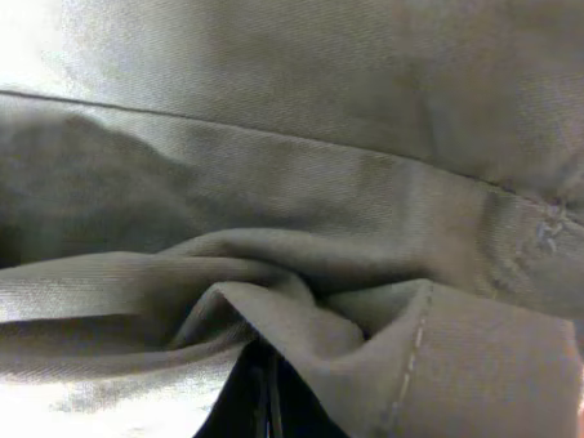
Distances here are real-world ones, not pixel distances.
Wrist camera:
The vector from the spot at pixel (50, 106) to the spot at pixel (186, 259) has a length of 5.1 centimeters.
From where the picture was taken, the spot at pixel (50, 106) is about 9.8 centimeters away.
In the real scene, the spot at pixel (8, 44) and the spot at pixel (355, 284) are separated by 9.9 centimeters, point to point.
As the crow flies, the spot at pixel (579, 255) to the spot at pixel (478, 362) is 3.4 centimeters.
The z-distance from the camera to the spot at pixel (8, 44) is 9.3 centimeters.
